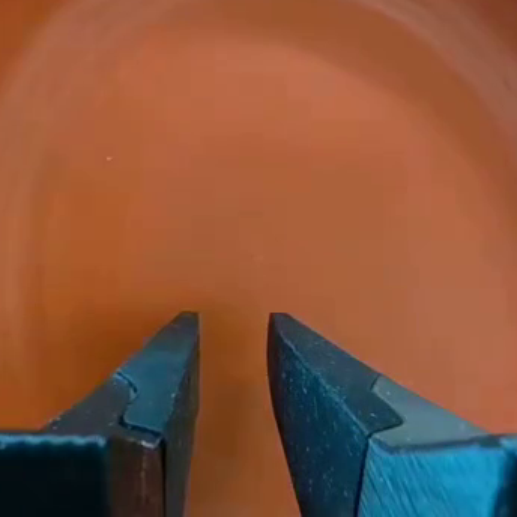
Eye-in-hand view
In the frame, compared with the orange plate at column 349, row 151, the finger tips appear lower.
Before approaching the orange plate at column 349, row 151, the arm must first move 0.037 meters right and 0.034 meters up.
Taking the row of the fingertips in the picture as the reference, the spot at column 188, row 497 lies below it.
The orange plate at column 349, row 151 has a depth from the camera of 0.147 meters.
